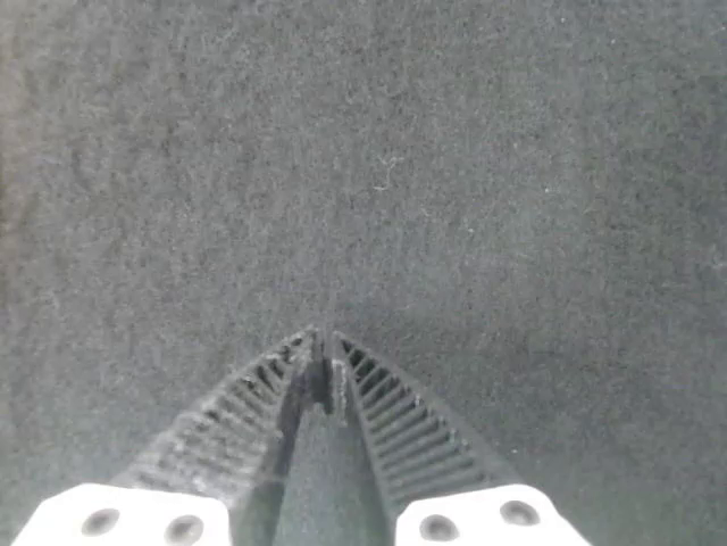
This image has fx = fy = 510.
How far away from the viewer does the spot at pixel [183, 48] sit? Round it. -> Approximately 13 cm.
10 cm — is the spot at pixel [554, 42] closer than that to the camera? -> Nope.
What depth does the camera see the spot at pixel [18, 354] at? Round it. -> Approximately 13 cm.
Work out how far the spot at pixel [377, 292] is from the camera's viewpoint. Round it. -> Approximately 13 cm.
Length of the straight line joining the spot at pixel [183, 48] and the spot at pixel [554, 42]? Round it. -> Approximately 10 cm.
Estimate the camera's range to the spot at pixel [533, 100]. Round it. -> Approximately 14 cm.
What's the as-the-crow-flies distance from the spot at pixel [650, 481] to the spot at pixel [377, 292]? Round it. -> Approximately 9 cm.
Please determine how far apart the spot at pixel [533, 100] and the spot at pixel [18, 354] are. Round it. -> Approximately 15 cm.
